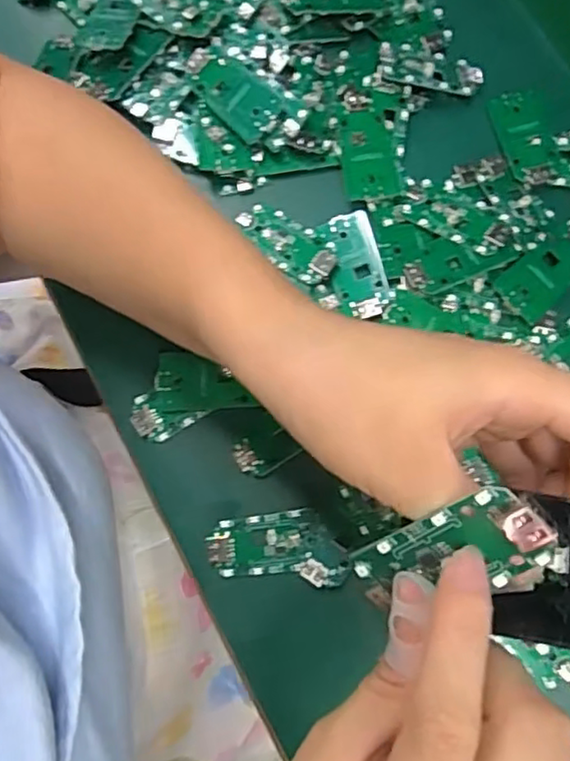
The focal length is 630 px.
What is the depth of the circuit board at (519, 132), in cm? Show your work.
Edges: (502, 94), (535, 183)
Physical size ~ 5.8 cm
Size in the image = sqrt((535 - 502)**2 + (183 - 94)**2) = 95 px
Distance = focal length * physical size / size in the image = 630 * 5.8 / 95 = 38.5 cm
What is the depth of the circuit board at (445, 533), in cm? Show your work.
Edges: (371, 594), (539, 513)
Physical size ~ 5.4 cm
Size in the image = sqrt((539 - 371)**2 + (594 - 513)**2) = 187 px
Distance = focal length * physical size / size in the image = 630 * 5.4 / 187 = 18.2 cm
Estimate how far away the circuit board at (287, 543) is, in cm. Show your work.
Edges: (205, 540), (348, 554)
Physical size ~ 7.5 cm
Size in the image = sqrt((348 - 205)**2 + (554 - 540)**2) = 144 px
Distance = focal length * physical size / size in the image = 630 * 7.5 / 144 = 32.8 cm
